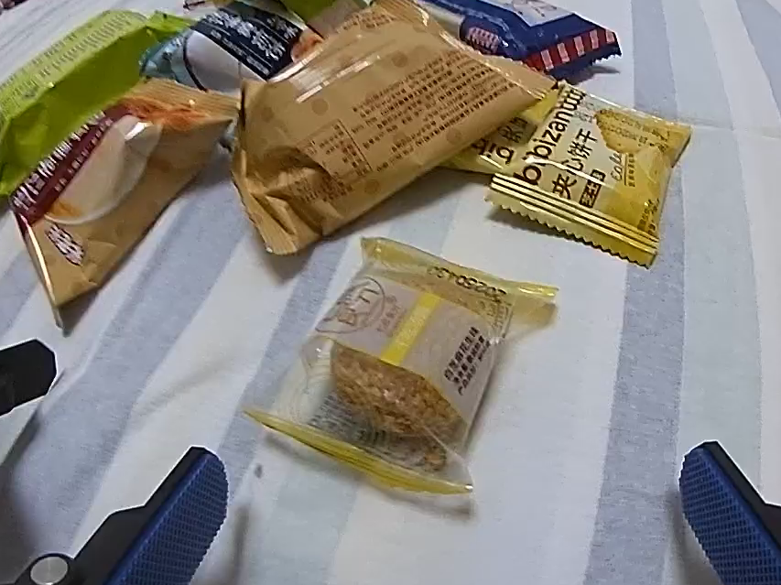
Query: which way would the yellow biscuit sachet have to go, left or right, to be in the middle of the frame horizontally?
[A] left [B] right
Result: [A] left
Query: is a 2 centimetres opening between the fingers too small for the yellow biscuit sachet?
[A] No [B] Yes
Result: [B] Yes
